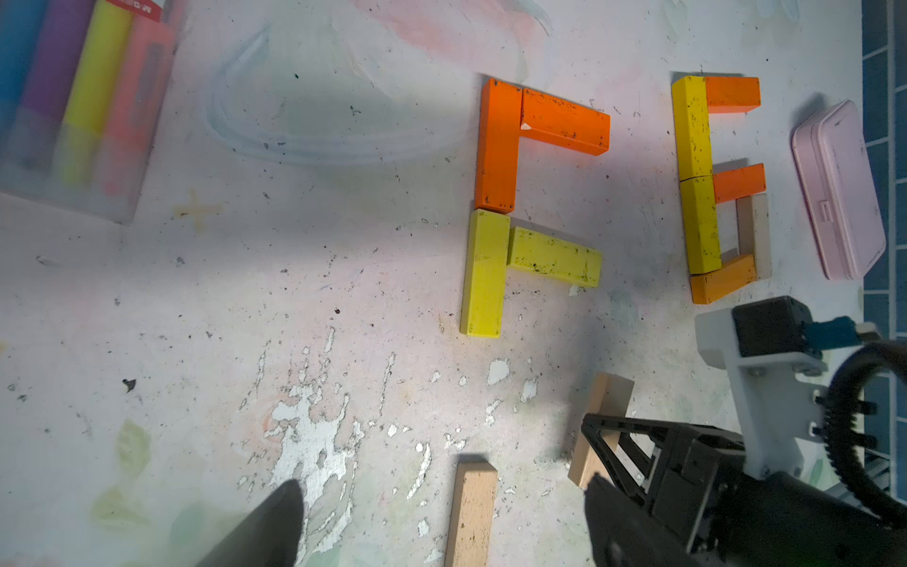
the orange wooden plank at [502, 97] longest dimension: 0.093 m
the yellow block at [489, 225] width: 0.032 m
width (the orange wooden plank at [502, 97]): 0.032 m
